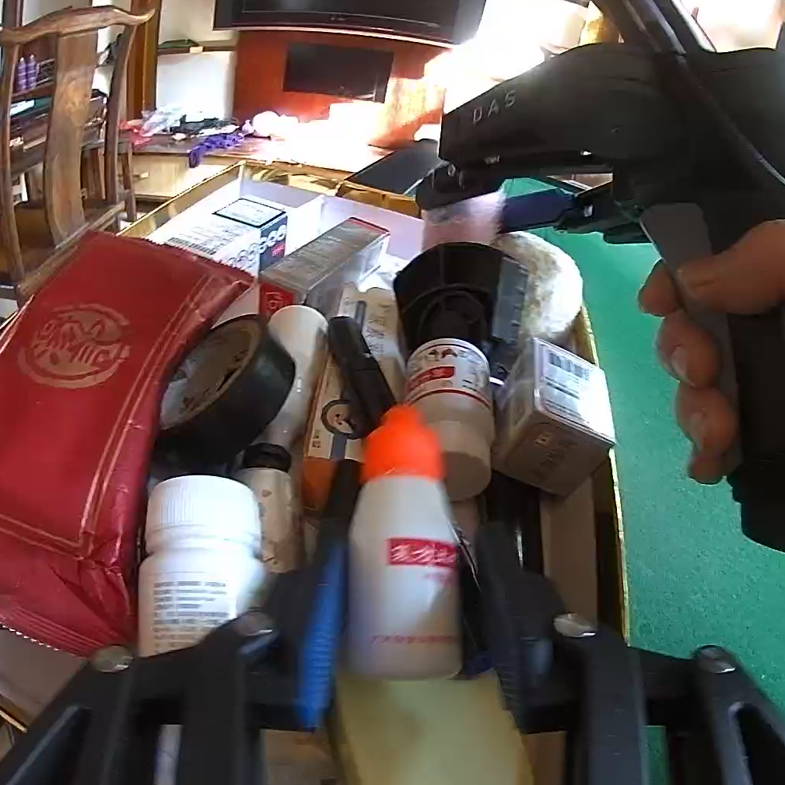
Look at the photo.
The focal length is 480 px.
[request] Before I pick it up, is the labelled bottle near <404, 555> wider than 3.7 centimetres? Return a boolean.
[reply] False
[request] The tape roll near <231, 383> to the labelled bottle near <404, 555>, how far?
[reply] The Euclidean distance from the tape roll near <231, 383> to the labelled bottle near <404, 555> measures 7.3 centimetres.
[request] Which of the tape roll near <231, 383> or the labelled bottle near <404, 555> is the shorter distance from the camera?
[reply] Comparing the tape roll near <231, 383> with the labelled bottle near <404, 555>, the nearer to the camera is the labelled bottle.
